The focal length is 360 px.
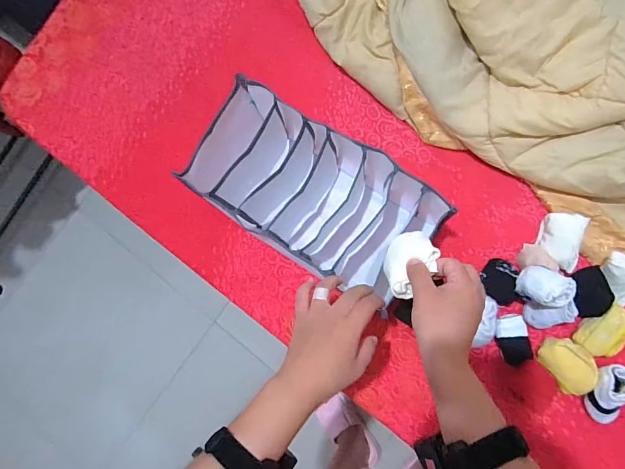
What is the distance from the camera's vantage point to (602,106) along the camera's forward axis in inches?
18.44

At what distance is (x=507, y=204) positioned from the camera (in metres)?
0.549

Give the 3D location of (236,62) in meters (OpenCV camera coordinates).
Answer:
(-0.136, -0.314, 0.667)

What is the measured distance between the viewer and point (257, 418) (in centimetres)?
33.7

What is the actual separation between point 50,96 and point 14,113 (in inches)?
3.28

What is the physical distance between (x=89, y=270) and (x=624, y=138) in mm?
1534

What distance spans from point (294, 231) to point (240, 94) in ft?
0.717

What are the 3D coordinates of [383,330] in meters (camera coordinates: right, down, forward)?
(0.113, 0.149, 0.549)

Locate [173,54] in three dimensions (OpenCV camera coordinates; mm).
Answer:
(-254, -334, 691)

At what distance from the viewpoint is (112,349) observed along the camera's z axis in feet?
4.635

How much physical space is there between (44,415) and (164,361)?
446 millimetres

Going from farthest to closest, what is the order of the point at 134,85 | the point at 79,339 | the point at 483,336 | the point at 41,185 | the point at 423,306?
1. the point at 79,339
2. the point at 41,185
3. the point at 134,85
4. the point at 483,336
5. the point at 423,306

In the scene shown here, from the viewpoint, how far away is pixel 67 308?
1.366m

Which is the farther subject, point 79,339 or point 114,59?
point 79,339

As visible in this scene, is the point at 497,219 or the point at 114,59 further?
the point at 114,59

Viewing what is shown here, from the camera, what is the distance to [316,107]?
626mm

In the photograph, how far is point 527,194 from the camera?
1.779 feet

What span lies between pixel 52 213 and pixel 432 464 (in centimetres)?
139.3

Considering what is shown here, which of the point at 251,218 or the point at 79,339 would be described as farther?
the point at 79,339

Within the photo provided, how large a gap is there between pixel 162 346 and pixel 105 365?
215 millimetres

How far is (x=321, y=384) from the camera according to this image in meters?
0.355

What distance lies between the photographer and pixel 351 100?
2.020 feet

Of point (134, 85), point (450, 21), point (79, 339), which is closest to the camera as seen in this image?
point (450, 21)
